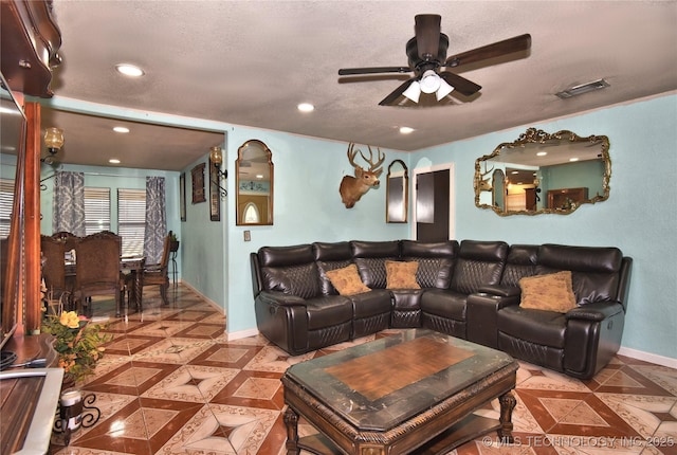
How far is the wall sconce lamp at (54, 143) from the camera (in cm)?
322.3
